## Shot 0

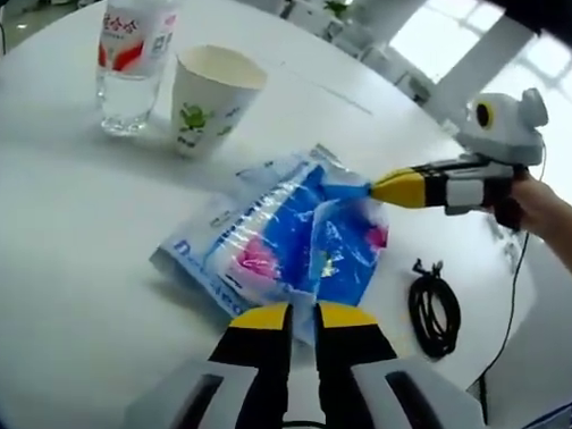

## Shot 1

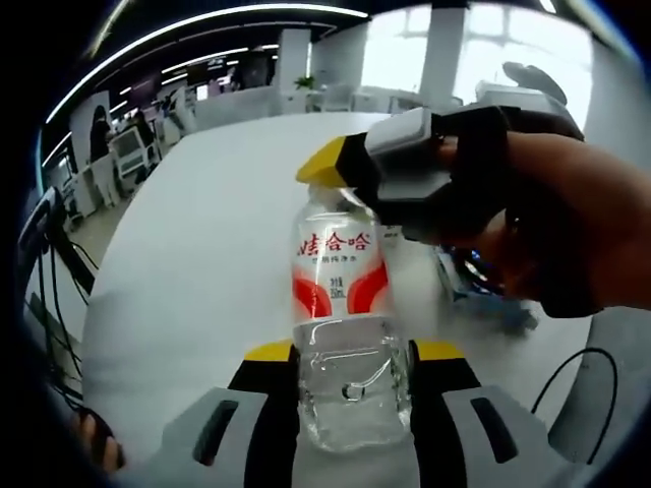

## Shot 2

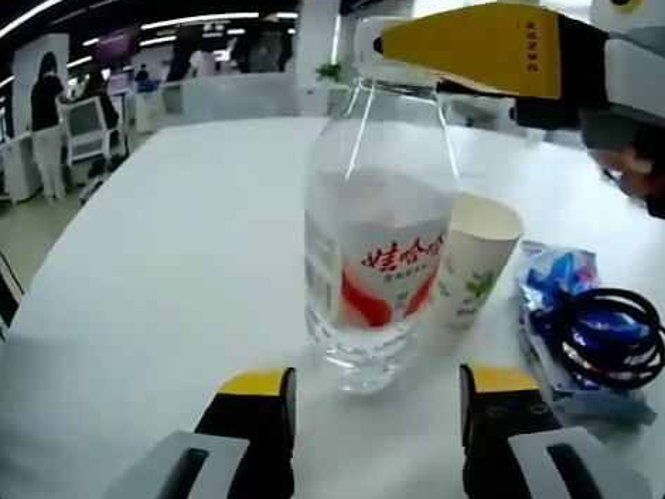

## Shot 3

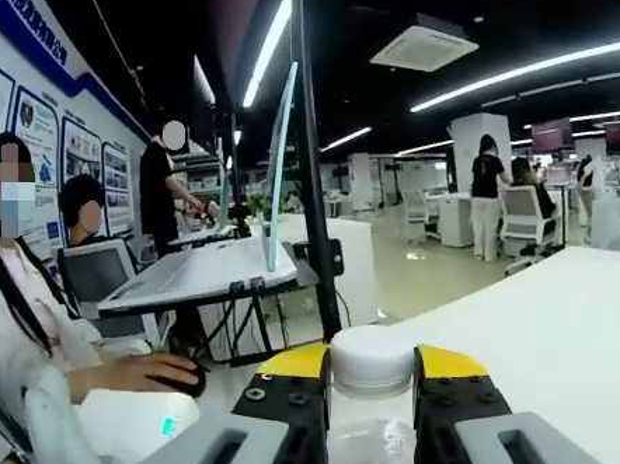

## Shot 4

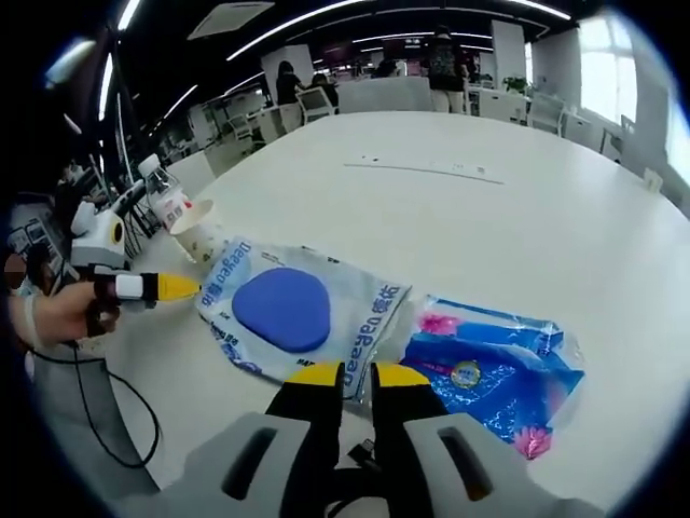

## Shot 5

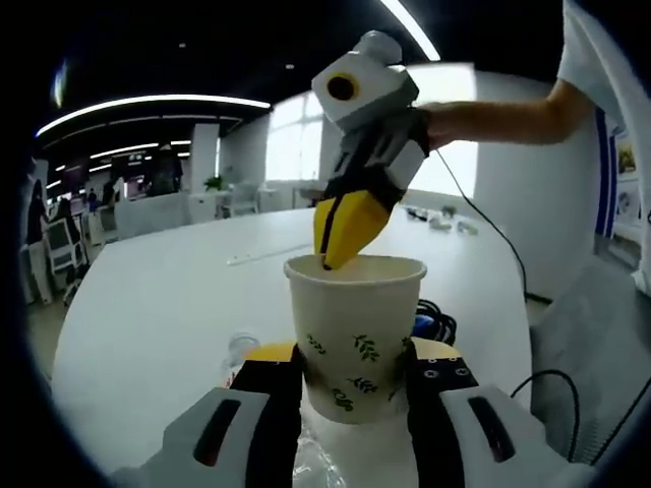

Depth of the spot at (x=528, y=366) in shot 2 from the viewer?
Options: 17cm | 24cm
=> 17cm
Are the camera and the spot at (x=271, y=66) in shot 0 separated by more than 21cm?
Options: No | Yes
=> Yes
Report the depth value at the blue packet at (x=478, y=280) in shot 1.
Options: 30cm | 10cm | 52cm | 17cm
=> 17cm
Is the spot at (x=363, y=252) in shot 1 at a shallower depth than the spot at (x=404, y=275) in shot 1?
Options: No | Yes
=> Yes
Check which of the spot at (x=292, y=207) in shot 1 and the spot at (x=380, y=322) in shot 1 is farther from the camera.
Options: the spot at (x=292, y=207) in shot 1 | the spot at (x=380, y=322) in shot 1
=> the spot at (x=292, y=207) in shot 1
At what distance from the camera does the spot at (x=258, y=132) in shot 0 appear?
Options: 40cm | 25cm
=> 25cm
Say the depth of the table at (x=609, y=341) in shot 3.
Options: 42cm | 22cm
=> 22cm
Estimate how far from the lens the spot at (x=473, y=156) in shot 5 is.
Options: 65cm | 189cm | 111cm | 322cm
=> 189cm
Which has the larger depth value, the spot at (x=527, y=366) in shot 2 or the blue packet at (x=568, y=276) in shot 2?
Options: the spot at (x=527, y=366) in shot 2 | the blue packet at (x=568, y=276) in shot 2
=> the blue packet at (x=568, y=276) in shot 2
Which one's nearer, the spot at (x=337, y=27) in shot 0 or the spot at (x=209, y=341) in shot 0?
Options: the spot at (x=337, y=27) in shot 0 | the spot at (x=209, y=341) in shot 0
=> the spot at (x=209, y=341) in shot 0
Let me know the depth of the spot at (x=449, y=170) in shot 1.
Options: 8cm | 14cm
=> 8cm
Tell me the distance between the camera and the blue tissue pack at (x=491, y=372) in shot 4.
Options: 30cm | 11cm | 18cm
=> 11cm
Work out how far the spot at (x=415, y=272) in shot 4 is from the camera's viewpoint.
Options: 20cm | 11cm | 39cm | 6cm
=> 20cm
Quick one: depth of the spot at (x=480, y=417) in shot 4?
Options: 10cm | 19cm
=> 10cm
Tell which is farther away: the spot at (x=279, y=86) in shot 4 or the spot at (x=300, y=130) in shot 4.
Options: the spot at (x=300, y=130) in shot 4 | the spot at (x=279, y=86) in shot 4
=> the spot at (x=279, y=86) in shot 4
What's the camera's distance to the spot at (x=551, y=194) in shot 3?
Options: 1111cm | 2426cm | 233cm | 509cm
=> 233cm
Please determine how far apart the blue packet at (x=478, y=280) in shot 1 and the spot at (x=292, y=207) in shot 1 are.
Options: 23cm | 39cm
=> 23cm
